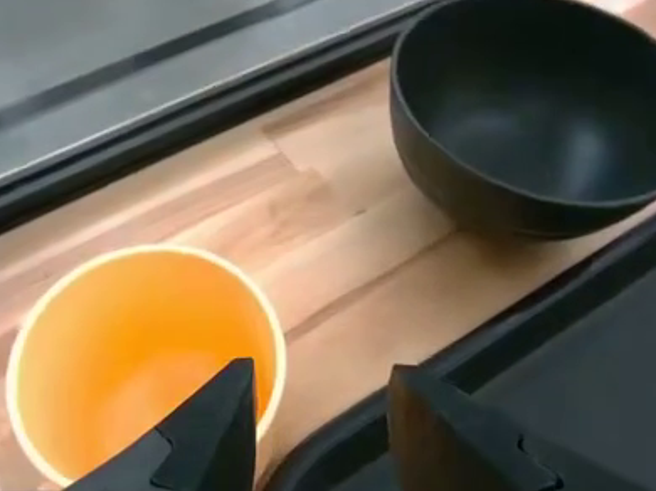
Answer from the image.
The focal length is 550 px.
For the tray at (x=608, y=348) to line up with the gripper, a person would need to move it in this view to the left.
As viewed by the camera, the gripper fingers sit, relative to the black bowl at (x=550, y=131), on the left.
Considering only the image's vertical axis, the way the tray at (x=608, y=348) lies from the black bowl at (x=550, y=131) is down.
